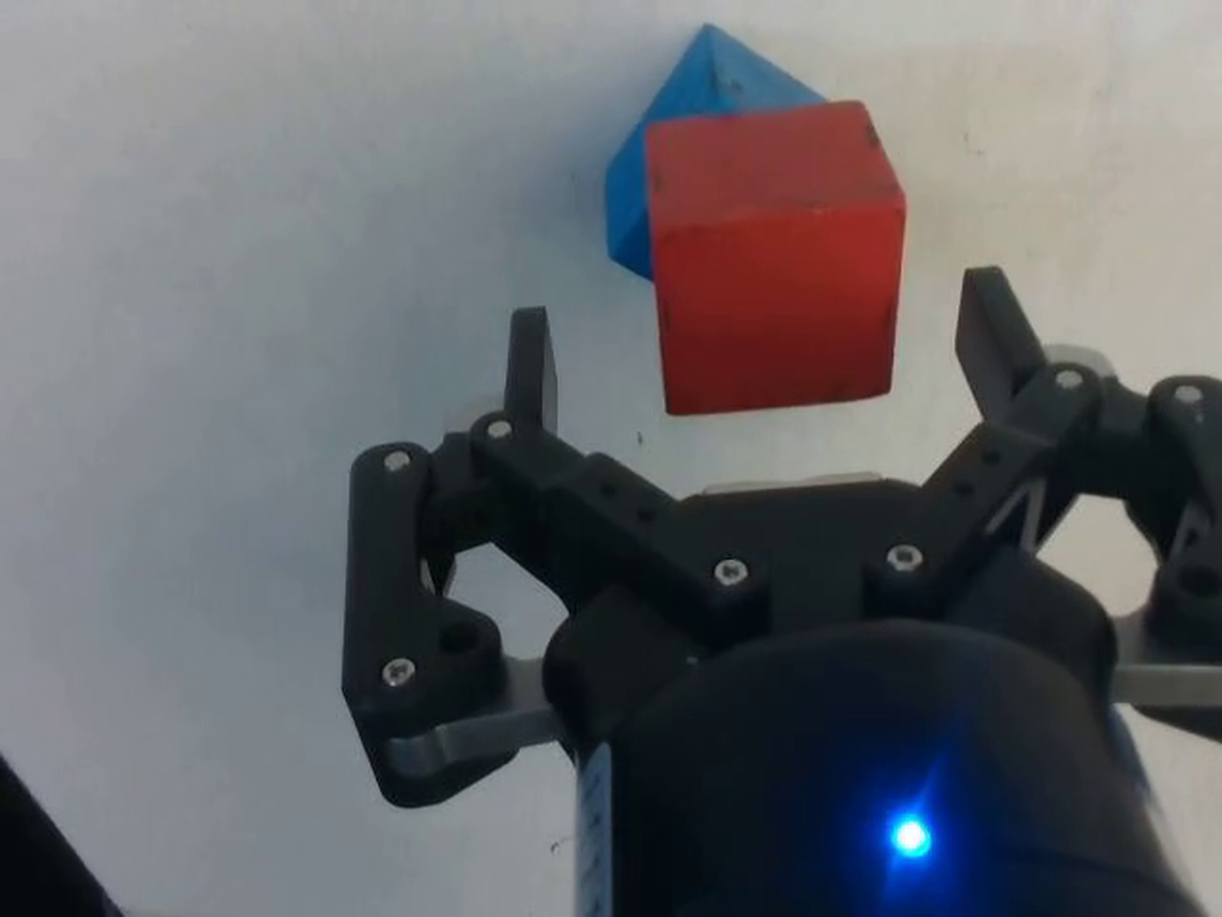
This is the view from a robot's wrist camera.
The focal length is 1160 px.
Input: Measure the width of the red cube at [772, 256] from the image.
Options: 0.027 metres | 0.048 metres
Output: 0.048 metres
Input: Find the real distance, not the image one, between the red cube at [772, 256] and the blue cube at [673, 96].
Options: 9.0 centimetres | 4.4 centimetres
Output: 9.0 centimetres
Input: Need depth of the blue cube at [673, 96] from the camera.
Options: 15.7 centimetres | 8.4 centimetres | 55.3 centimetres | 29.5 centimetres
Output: 29.5 centimetres
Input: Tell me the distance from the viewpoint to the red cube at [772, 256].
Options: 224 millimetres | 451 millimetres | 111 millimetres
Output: 224 millimetres
